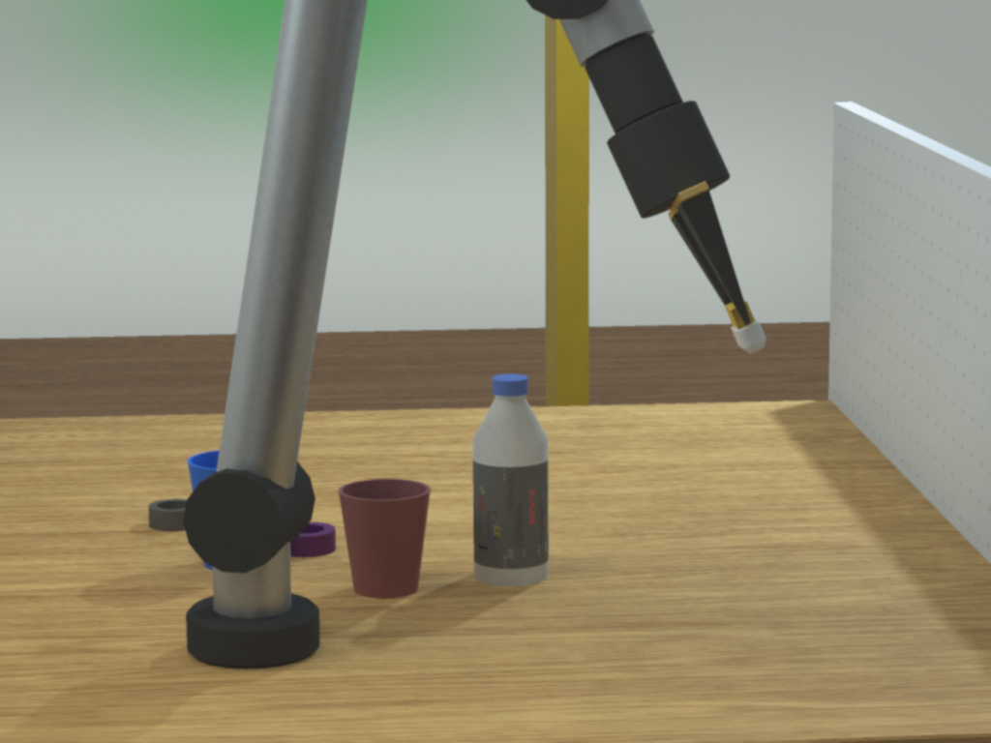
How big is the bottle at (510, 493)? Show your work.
Actual size: about 17.8 cm
Opposite edges: (510, 374), (510, 585)
Size in pixels = 585 - 374 = 211 px
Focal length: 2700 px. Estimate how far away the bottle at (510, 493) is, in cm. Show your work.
Distance = focal length * actual size / size in pixels = 2700 * 17.8 / 211 = 227.8 cm
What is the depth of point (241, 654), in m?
2.045
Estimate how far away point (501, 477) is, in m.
2.254
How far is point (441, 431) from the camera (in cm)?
285.7
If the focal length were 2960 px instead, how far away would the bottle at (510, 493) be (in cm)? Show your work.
Distance = focal length * actual size / size in pixels = 2960 * 17.8 / 211 = 249.7 cm
